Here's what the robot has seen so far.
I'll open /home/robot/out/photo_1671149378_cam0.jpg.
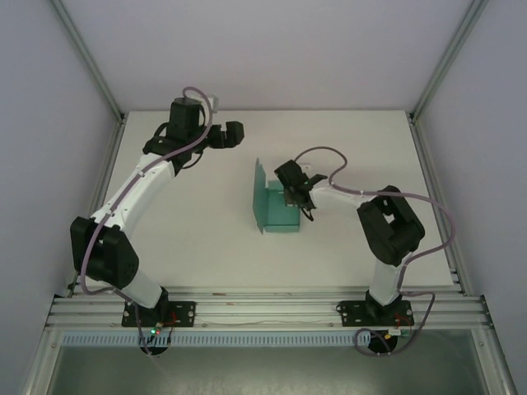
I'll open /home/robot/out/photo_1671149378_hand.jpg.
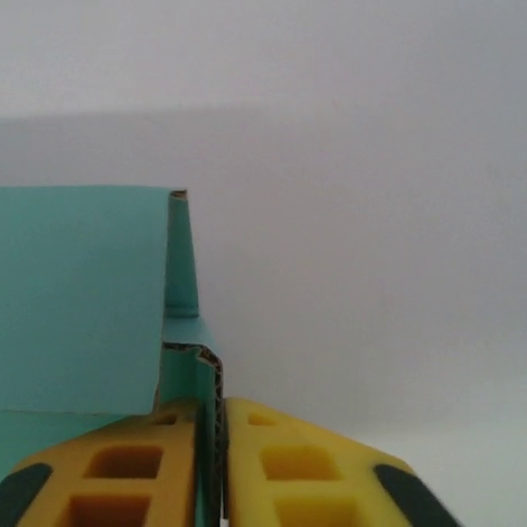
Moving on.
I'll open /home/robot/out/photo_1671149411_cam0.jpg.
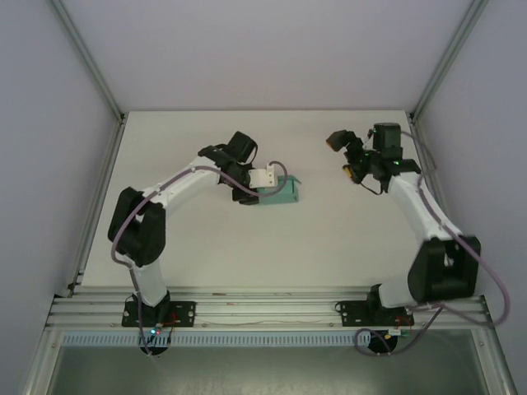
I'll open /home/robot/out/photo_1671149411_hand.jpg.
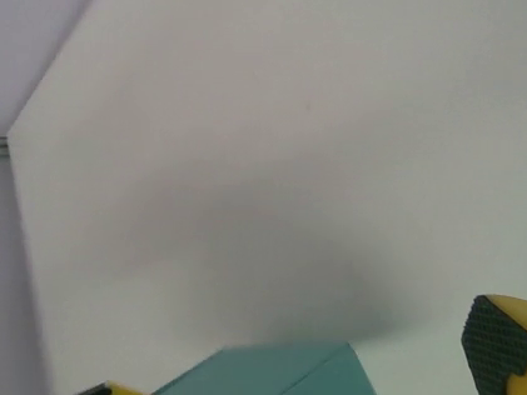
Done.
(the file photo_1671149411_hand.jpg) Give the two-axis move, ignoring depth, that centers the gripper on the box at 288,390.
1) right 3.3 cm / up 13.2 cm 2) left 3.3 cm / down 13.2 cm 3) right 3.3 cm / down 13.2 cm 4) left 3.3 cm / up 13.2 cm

3

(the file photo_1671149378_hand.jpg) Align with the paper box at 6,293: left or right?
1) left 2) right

1

